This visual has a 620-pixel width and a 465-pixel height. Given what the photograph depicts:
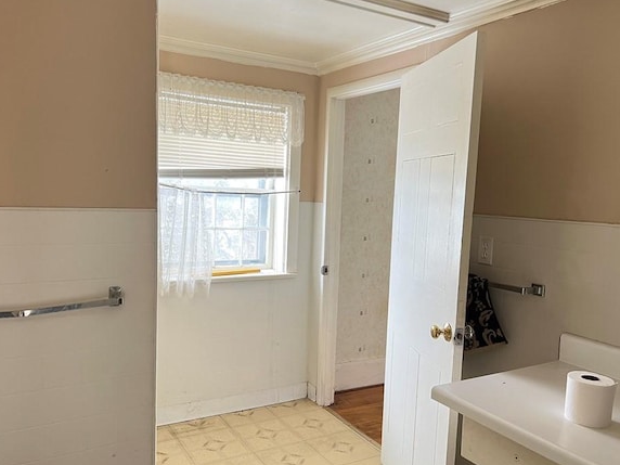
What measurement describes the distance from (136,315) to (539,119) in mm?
1692

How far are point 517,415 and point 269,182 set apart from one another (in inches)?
85.4

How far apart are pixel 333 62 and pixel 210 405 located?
226 cm

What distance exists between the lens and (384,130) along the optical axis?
362 cm

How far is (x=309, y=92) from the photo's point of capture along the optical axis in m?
3.24

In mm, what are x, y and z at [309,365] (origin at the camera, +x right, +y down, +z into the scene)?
(-5, 921, 3408)

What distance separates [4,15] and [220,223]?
5.66 feet

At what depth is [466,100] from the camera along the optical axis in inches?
72.2

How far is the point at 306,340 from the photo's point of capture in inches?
134

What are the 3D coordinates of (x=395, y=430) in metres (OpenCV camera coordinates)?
(0.41, 0.97, 2.41)

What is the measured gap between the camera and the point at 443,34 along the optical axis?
2370 millimetres

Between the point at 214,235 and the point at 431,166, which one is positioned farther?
the point at 214,235

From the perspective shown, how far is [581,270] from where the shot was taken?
1818mm

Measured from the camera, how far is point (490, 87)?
7.23 feet

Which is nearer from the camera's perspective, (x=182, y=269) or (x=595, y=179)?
(x=595, y=179)

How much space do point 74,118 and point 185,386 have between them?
6.35 ft

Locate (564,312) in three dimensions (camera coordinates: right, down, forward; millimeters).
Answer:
(950, 301, 1873)

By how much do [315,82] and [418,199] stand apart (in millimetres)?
1406

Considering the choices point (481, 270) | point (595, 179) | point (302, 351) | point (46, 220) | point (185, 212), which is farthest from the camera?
point (302, 351)

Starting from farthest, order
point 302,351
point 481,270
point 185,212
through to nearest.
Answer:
point 302,351 > point 185,212 > point 481,270

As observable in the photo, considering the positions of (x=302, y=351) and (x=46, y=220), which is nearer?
(x=46, y=220)

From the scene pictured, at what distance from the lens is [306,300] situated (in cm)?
337

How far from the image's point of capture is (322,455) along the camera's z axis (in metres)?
2.67
